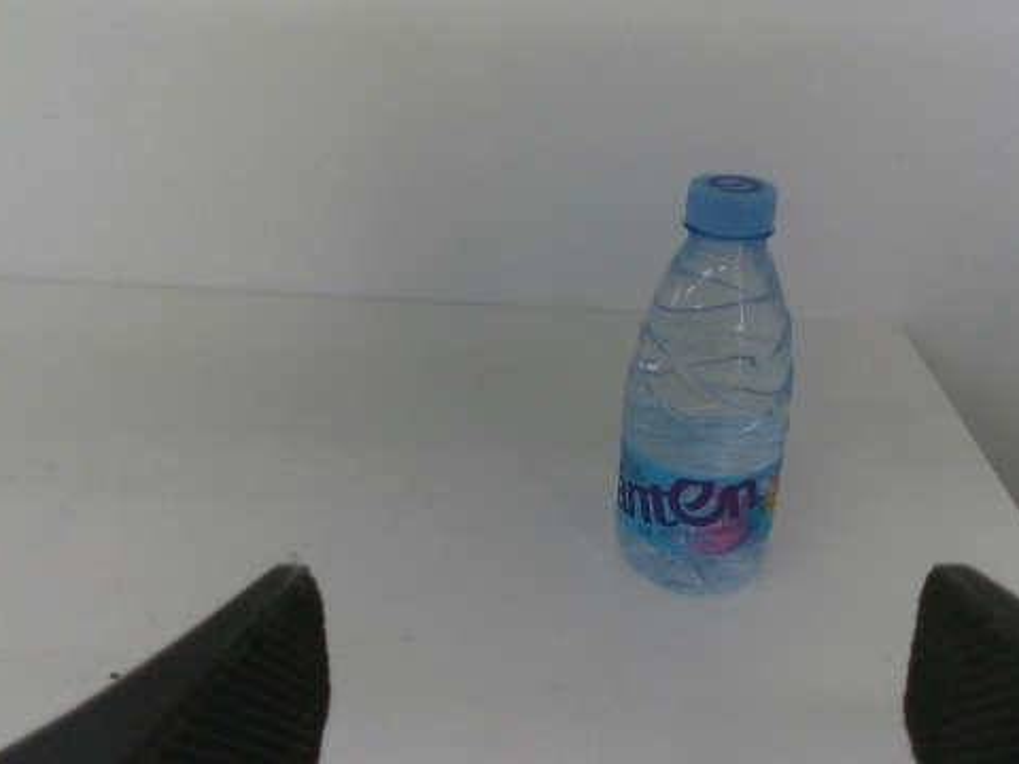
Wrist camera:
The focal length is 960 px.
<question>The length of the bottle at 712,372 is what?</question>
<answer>6.6 in</answer>
